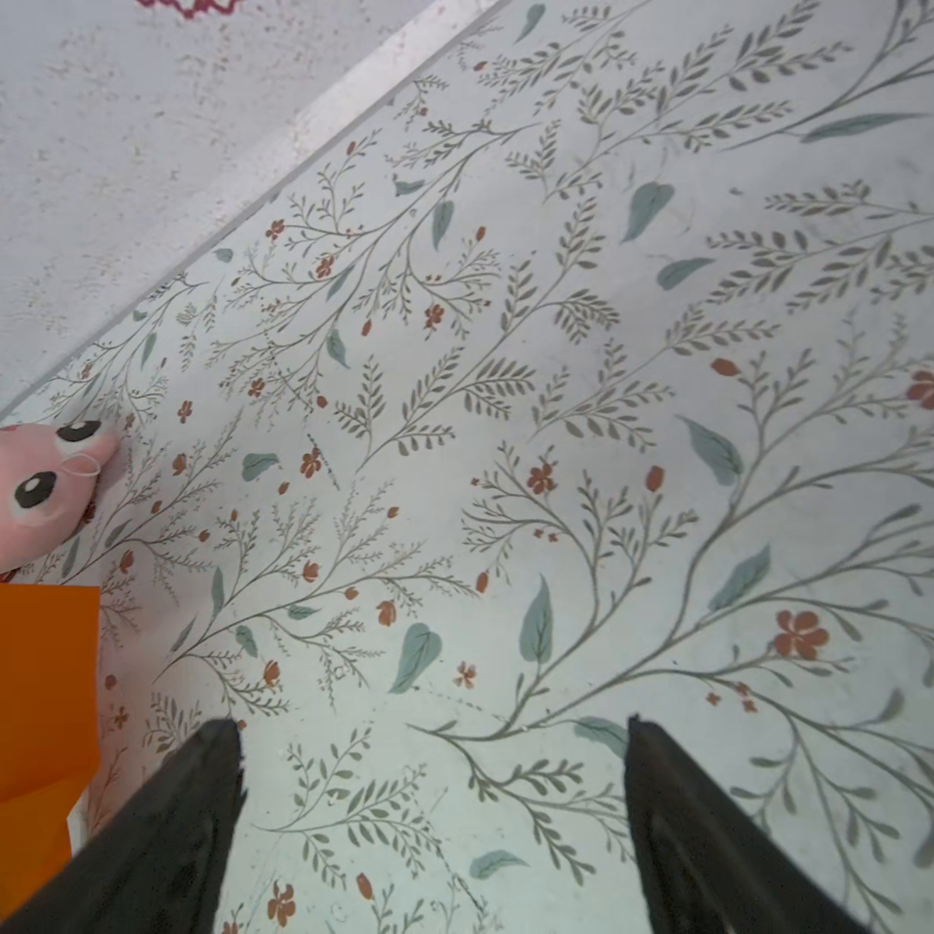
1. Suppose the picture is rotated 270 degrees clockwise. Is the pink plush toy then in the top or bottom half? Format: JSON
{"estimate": "bottom"}
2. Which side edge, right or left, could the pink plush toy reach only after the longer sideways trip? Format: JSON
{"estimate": "right"}
